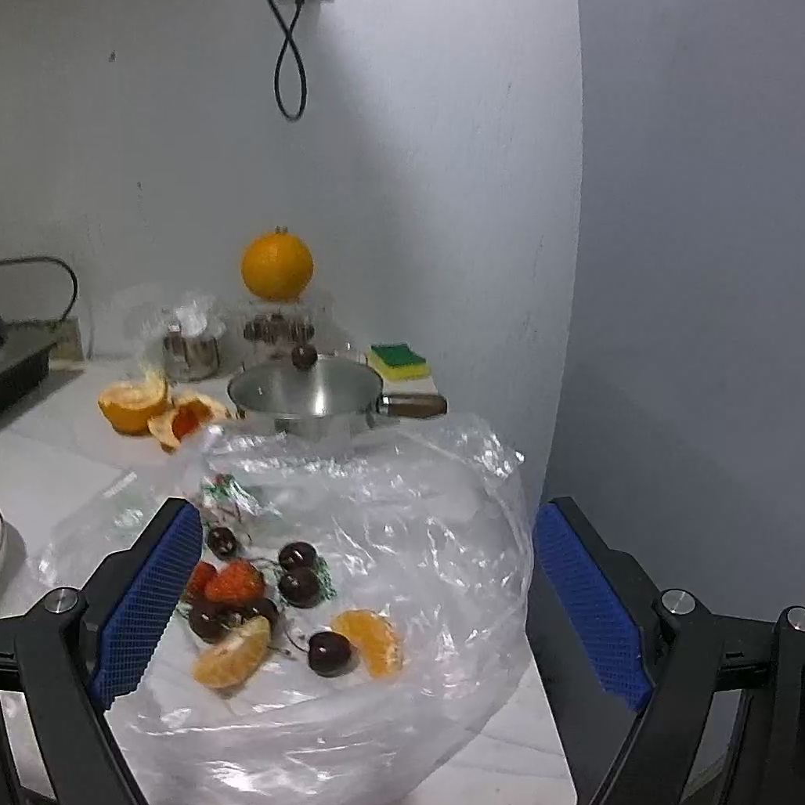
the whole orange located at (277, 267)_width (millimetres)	92
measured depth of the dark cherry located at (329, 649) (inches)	9.9
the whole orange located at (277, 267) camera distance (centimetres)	58.3
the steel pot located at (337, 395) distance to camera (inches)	21.1
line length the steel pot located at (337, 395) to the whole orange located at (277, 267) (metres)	0.180
